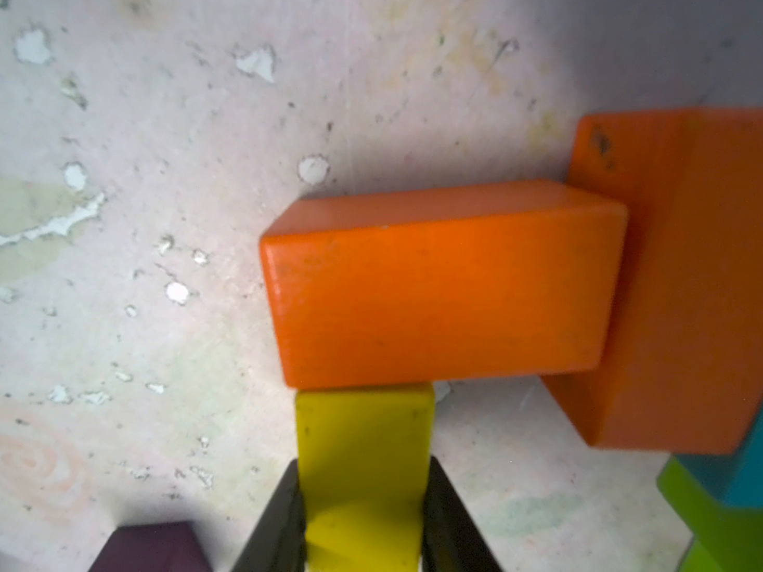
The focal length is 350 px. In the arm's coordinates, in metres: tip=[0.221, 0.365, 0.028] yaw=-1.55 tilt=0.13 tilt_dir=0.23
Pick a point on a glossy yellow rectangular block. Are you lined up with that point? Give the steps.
Glossy yellow rectangular block: at (363, 430)
Where the gripper would land: (353, 466)
Offset right in the picture: about 0.003 m
Offset up in the picture: about 0.026 m
Picture right, in the arm's axes = (cos(yaw), sin(yaw)) = (cos(-1.55), sin(-1.55)) = (0.021, -1.000)
Picture up, in the arm's axes = (-sin(yaw), cos(yaw)) = (1.000, 0.021)
Move = offset right * picture right + offset up * picture up = 0.003 * (0.021, -1.000) + 0.026 * (1.000, 0.021) = (0.026, -0.002) m
New position = tip + move = (0.221, 0.365) + (0.026, -0.002) = (0.247, 0.363) m
Distance to move = sqrt(0.026^2 + (-0.002)^2) = 0.026 m
Lined up (within 0.02 m)? 0.026 >= 0.02, so no
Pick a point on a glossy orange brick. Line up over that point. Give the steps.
Glossy orange brick: at (439, 282)
Where the gripper would land: (353, 466)
Offset right in the picture: about 0.015 m
Offset up in the picture: about 0.057 m
Picture right, in the arm's axes = (cos(yaw), sin(yaw)) = (cos(-1.55), sin(-1.55)) = (0.021, -1.000)
Picture up, in the arm's axes = (-sin(yaw), cos(yaw)) = (1.000, 0.021)
Move = offset right * picture right + offset up * picture up = 0.015 * (0.021, -1.000) + 0.057 * (1.000, 0.021) = (0.057, -0.014) m
New position = tip + move = (0.221, 0.365) + (0.057, -0.014) = (0.278, 0.351) m
Distance to move = sqrt(0.057^2 + (-0.014)^2) = 0.059 m
Lined up to begin with (within 0.02 m)? 0.059 >= 0.02, so no
